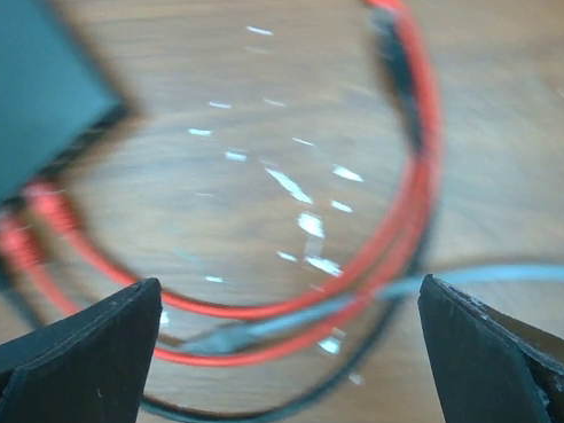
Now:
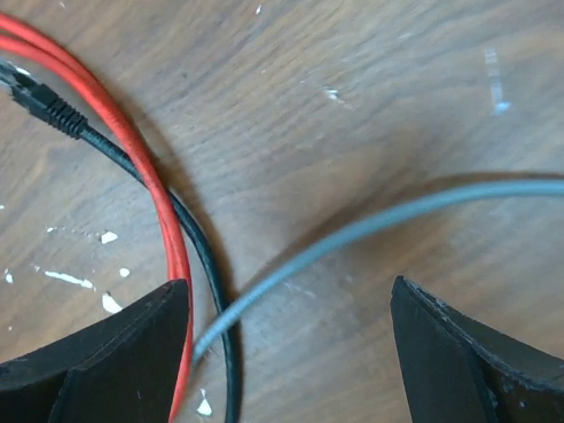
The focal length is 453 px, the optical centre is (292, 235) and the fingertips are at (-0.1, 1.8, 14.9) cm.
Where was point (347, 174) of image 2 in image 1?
[557, 233]
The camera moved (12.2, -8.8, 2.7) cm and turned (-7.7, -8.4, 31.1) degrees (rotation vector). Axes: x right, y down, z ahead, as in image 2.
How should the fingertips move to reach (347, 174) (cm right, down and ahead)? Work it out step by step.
Same point in image 1: (557, 233)
Lens distortion: small
Corrected for the turn = (557, 233) rotated by (7.7, 8.4, -31.1) degrees = (599, -4)
Shift in x = 599 - 347 = 252 px
Pixels from centre = 599 - 292 = 307 px
Depth = (focal length × move right - pixels from centre × move ahead) / shift = (453 × 12.2 - 307 × 2.7) / 252 = (5526.6 - 828.9) / 252 = 4697.7 / 252 = 18.6 cm
Right of the camera = (x - centre x) × depth / focal length = (347 - 292) × 18.6 / 453 = 2.3 cm
Down from the camera = (y - centre y) × depth / focal length = (174 - 235) × 18.6 / 453 = -2.5 cm
From the fingertips = (right, down, depth) - fingertips = (2.3, -2.5, 18.6) - (-0.1, 1.8, 14.9) = (2.4, -4.3, 3.7) cm
Would the fingertips close on that exact spot? no
